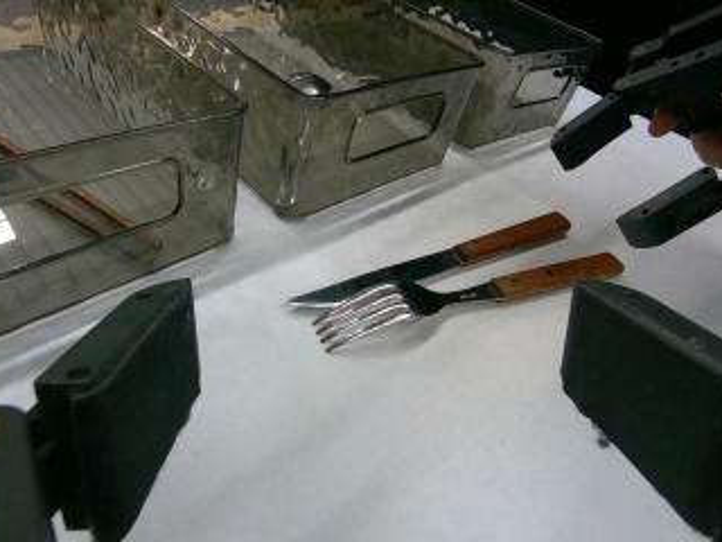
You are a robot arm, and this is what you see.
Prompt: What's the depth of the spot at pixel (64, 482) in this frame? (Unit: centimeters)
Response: That's 6.4cm.

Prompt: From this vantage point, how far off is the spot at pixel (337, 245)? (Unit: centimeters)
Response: Somewhere near 27.5cm.

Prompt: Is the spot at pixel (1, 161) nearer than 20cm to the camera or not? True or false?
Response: True

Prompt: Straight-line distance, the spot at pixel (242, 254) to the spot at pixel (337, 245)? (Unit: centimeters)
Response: Estimated: 5.3cm.

